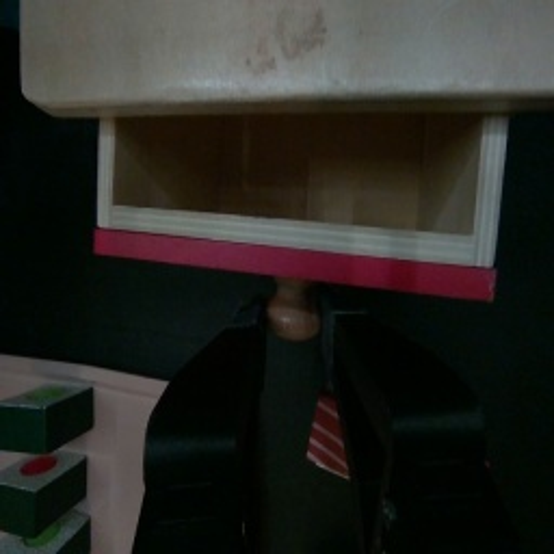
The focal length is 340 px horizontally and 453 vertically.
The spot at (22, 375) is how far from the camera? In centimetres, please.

21.8 centimetres

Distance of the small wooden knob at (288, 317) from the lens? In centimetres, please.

12.9 centimetres

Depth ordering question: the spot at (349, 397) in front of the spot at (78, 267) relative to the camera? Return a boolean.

True

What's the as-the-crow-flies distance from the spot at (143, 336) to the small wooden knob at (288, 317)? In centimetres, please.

11.6 centimetres

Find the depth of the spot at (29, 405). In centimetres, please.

18.8 centimetres

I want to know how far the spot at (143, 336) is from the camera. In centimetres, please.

20.5 centimetres

